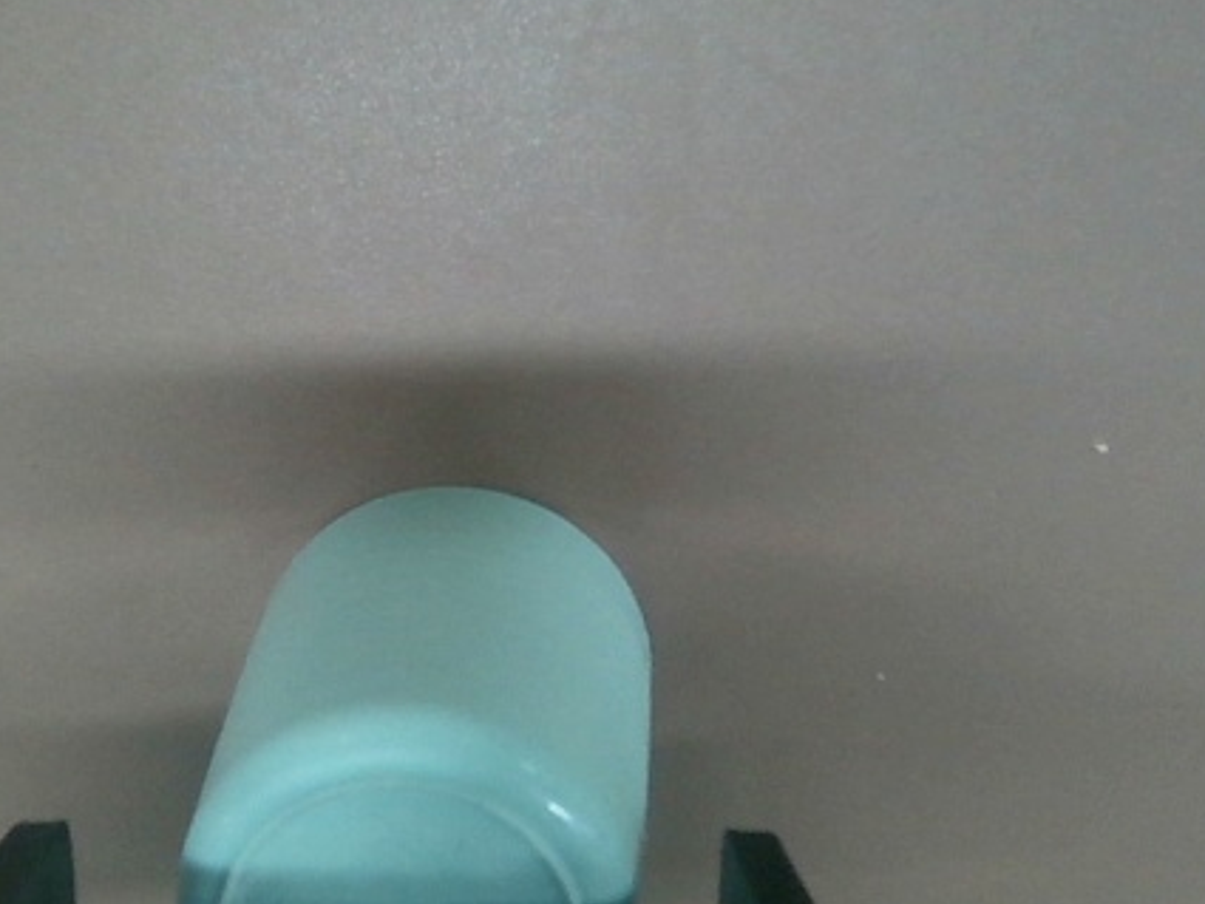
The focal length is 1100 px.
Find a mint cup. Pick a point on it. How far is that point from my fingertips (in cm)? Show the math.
Where the fingertips would meet: at (408, 857), depth ≈ 16.4 cm
Mint cup: at (432, 837), depth ≈ 12.5 cm
Ahead = object depth - fingertip depth = 12.5 - 16.4 = -3.9 cm
Right of the fingertips ≈ 0.5 cm
Down from the fingertips ≈ -1.6 cm
Straight-line distance = sqrt(ahead^2 + right^2 + down^2) = sqrt((-3.9)^2 + 0.5^2 + (-1.6)^2) = 4.2 cm
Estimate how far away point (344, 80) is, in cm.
19.0
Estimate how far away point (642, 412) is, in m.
0.20
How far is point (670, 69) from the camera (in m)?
0.19
